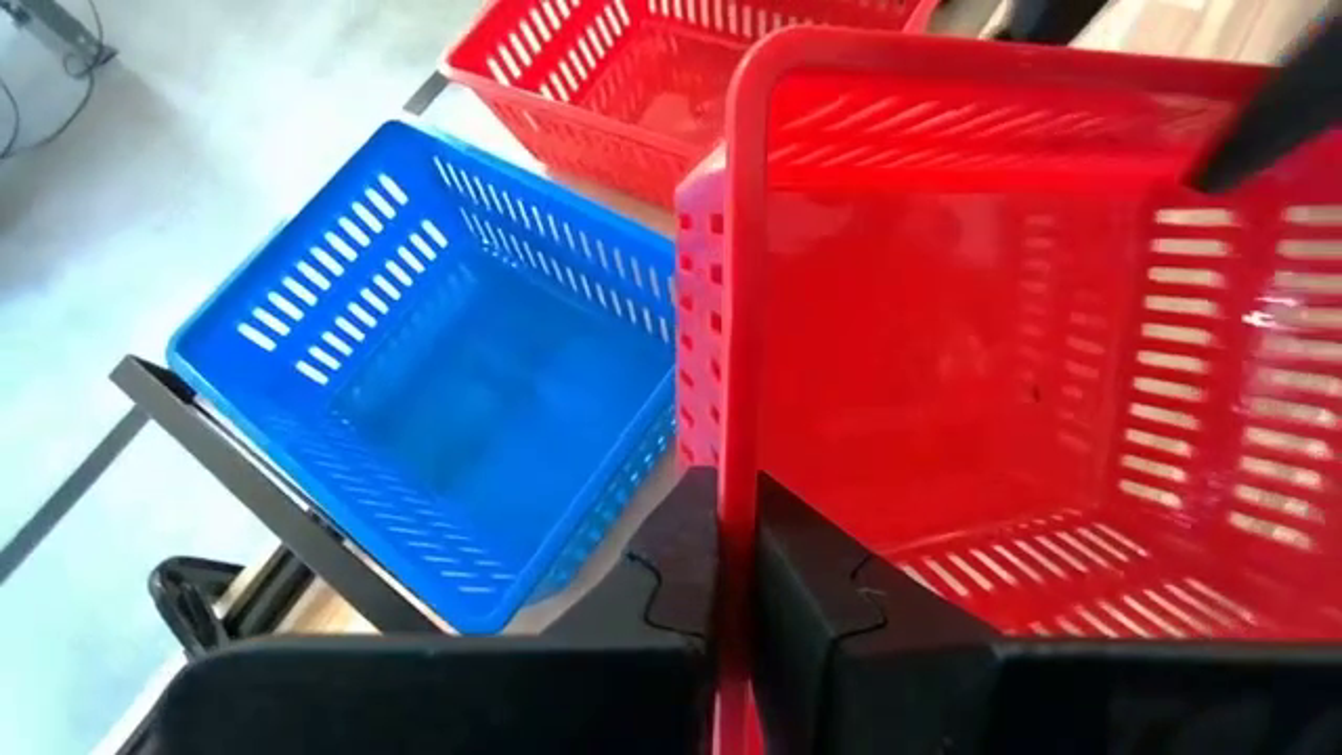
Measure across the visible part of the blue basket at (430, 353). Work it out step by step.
True size ~ 11.7 cm
Opposite edges: (322, 510), (606, 211)
Size in pixels = sqrt((606 - 322)**2 + (510 - 211)**2) = 412 px
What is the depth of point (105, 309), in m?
1.784
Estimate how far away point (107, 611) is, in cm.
141.0
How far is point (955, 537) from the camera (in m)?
0.175
